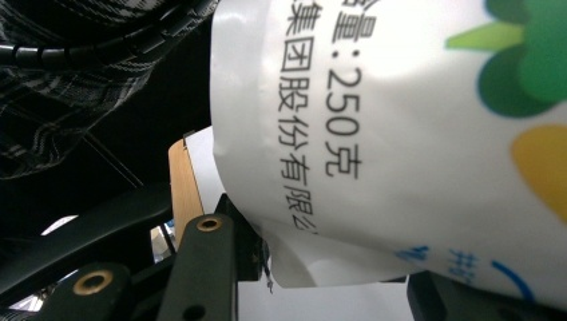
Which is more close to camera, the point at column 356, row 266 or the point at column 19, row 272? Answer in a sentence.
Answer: From the camera's viewpoint, the closer of the point at column 356, row 266 and the point at column 19, row 272 is the point at column 356, row 266.
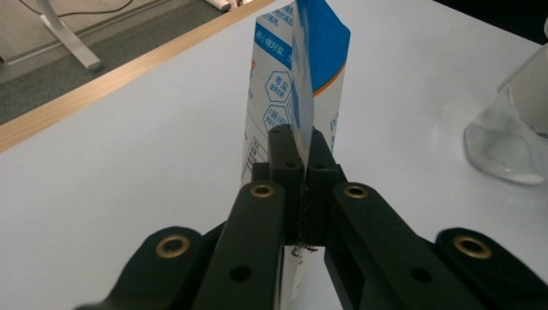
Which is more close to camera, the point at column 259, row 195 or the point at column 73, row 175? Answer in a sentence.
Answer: From the camera's viewpoint, the closer of the point at column 259, row 195 and the point at column 73, row 175 is the point at column 259, row 195.
